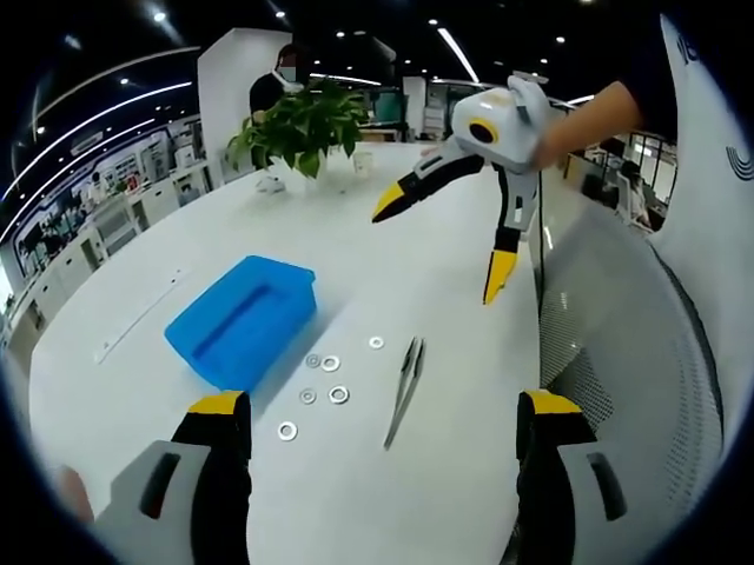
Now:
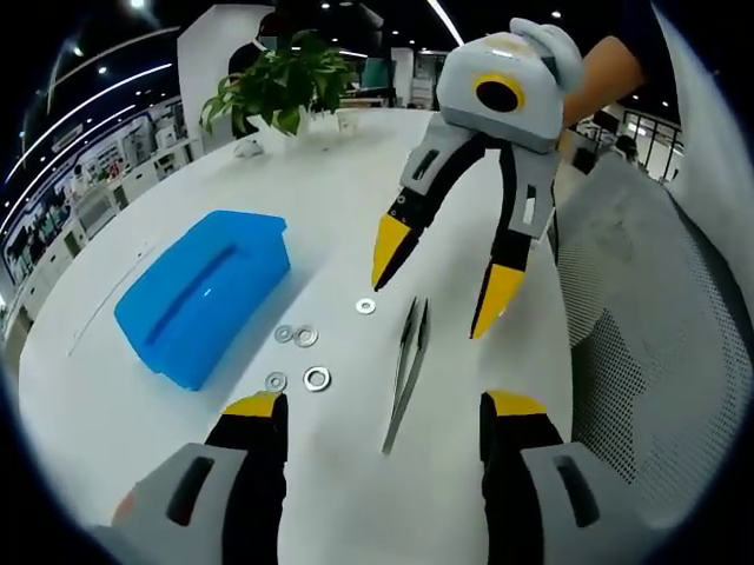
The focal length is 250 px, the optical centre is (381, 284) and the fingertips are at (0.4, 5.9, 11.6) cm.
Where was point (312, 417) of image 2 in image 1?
[333, 422]
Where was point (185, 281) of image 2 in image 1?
[226, 312]
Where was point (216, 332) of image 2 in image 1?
[260, 357]
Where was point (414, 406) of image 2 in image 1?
[409, 416]
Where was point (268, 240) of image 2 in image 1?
[298, 288]
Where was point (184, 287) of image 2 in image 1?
[226, 316]
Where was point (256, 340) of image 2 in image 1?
[291, 365]
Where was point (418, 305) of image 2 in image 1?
[416, 343]
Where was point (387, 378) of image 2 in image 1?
[390, 396]
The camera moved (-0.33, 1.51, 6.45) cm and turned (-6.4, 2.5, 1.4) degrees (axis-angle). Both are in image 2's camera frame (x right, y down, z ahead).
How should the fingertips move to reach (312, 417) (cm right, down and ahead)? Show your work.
In image 1: (333, 422)
Lens distortion: too large to triangulate
Depth ≈ 13.8 cm
Right of the camera ≈ -4.4 cm
Down from the camera ≈ 8.4 cm
From the fingertips = (right, down, depth) − fingertips = (-4.4, 8.4, 13.8) − (0.4, 5.9, 11.6) = (-4.8, 2.5, 2.2) cm
Is that point where the fingertips would close? no
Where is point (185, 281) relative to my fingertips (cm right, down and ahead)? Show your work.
In image 1: (226, 312)
Lens distortion: too large to triangulate
Depth ≈ 21.2 cm
Right of the camera ≈ -21.6 cm
Down from the camera ≈ -0.3 cm
From the fingertips = (right, down, depth) − fingertips = (-21.6, -0.3, 21.2) − (0.4, 5.9, 11.6) = (-22.0, -6.2, 9.6) cm
Is that point where the fingertips would close? no
